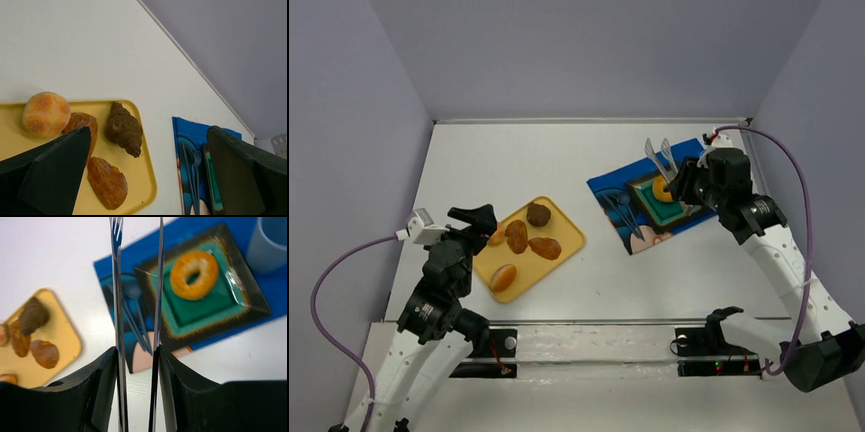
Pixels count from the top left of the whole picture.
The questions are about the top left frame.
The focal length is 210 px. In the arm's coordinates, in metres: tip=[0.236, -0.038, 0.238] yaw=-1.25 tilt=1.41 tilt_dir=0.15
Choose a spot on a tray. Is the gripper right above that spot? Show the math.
Tray: pixel (139, 191)
Where the gripper would land: (34, 169)
Offset right in the image ≈ 0.201 m
Offset up in the image ≈ -0.017 m
Image right, in the arm's axes = (cos(yaw), sin(yaw)) = (cos(-1.25), sin(-1.25)) = (0.315, -0.949)
Image up, in the arm's axes = (-sin(yaw), cos(yaw)) = (0.949, 0.315)
Move = offset right · image right + offset up · image up = 0.201 · (0.315, -0.949) + (-0.017) · (0.949, 0.315) = (0.047, -0.196) m
Target = tip + move = (0.236, -0.038) + (0.047, -0.196) = (0.283, -0.234) m
Length of the move = √(0.047² + (-0.196)²) = 0.202 m
Lined up (within 0.02 m)? 0.202 ≥ 0.02, so no
